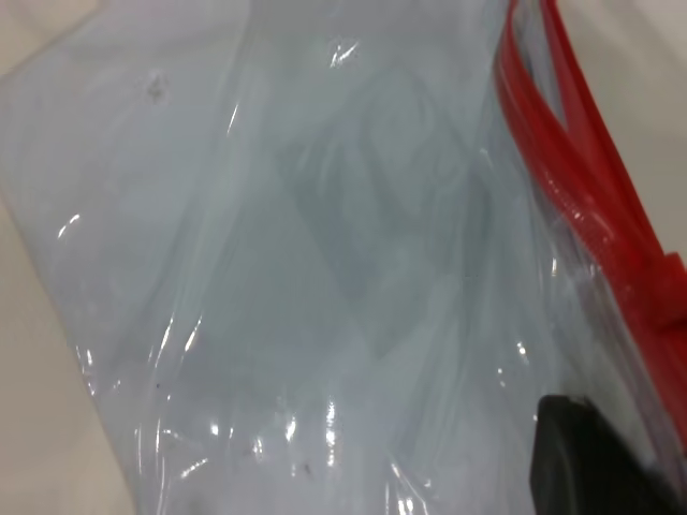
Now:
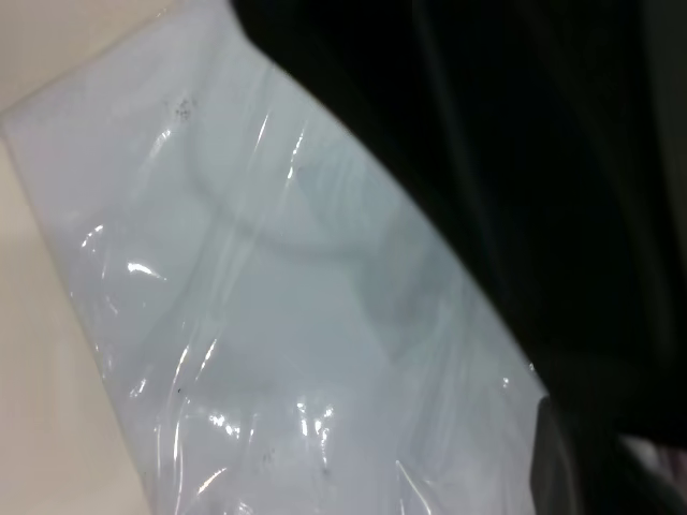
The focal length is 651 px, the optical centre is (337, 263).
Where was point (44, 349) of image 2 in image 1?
[22, 345]
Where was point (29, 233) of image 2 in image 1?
out of view
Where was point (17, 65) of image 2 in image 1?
out of view
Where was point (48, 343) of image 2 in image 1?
[26, 339]
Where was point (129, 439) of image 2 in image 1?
[109, 435]
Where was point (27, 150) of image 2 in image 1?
out of view
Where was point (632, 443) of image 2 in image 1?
on the gripper
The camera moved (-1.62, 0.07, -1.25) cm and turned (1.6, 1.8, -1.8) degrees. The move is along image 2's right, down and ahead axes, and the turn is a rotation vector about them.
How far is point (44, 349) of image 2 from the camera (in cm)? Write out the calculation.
Match in image 1: (22, 345)
Lens distortion: small
With the camera's turn undone = (22, 345) rotated by (-1.6, -1.8, 1.8) degrees = (-8, 355)
Shift in x = -8 - 44 = -52 px
Pixels from centre = -8 - 337 = -345 px
Depth = (focal length * move right - pixels from centre * move ahead) / shift = (651 * (-1.62) - (-345) * (-1.25)) / (-52) = (-1054.62 - 431.25) / (-52) = -1485.87 / (-52) = 28.6 cm
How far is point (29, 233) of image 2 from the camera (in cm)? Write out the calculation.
Match in image 1: out of view, so can't triangulate
Depth by eye ~ 31.1 cm
